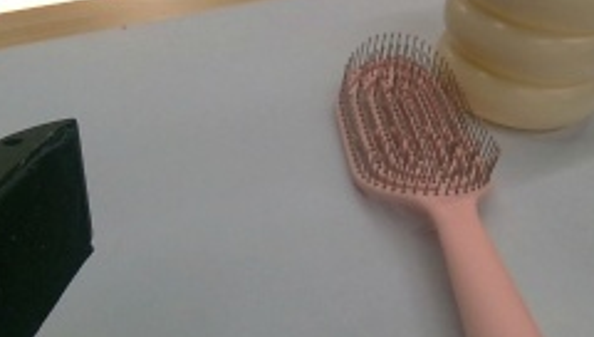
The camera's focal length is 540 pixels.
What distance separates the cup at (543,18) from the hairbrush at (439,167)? Approximately 9.2 centimetres.
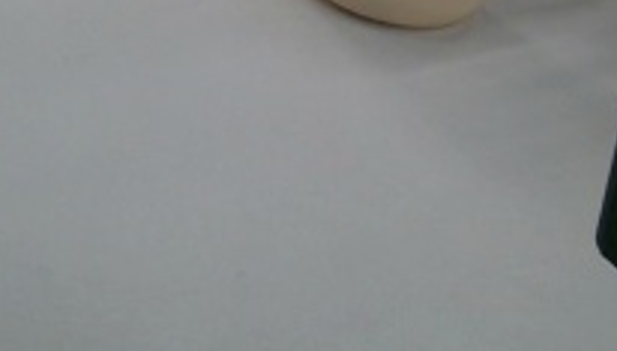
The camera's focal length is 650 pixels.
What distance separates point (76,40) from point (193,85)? Approximately 6.0 centimetres.
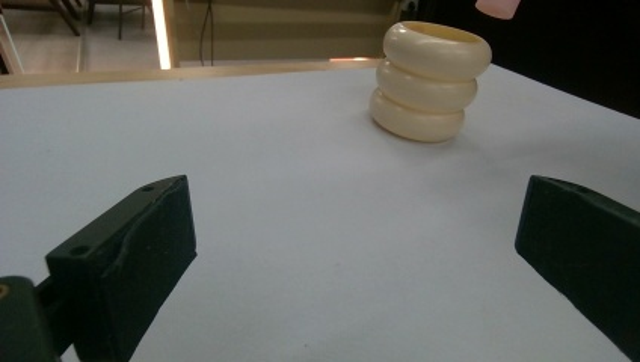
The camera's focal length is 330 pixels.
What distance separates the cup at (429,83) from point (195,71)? Approximately 34.3 centimetres.
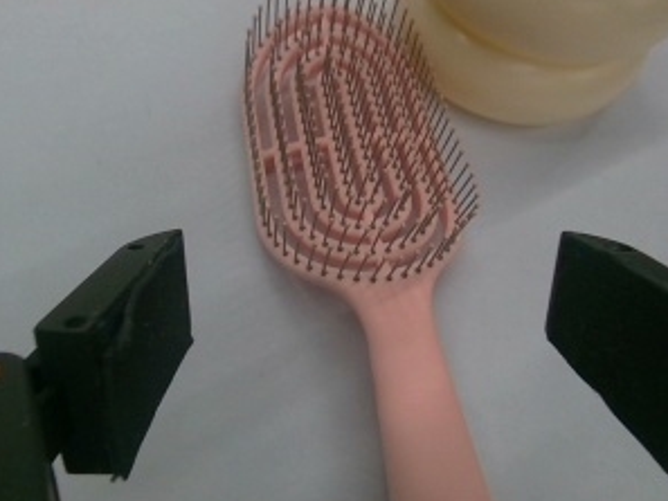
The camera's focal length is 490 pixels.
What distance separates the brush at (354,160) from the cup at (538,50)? Approximately 7.2 centimetres.
